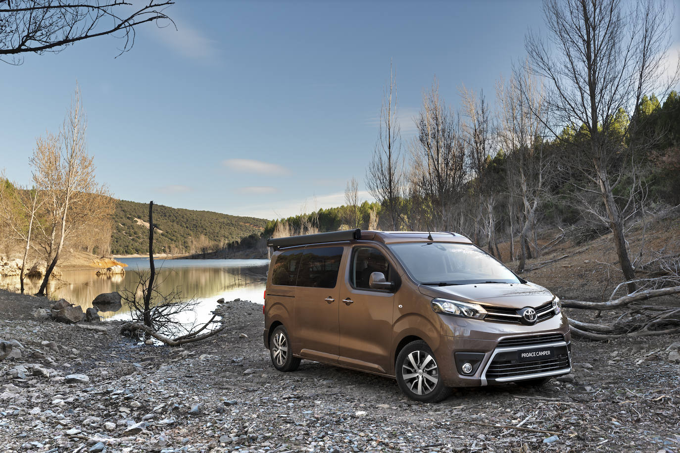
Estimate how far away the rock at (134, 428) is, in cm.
525.0
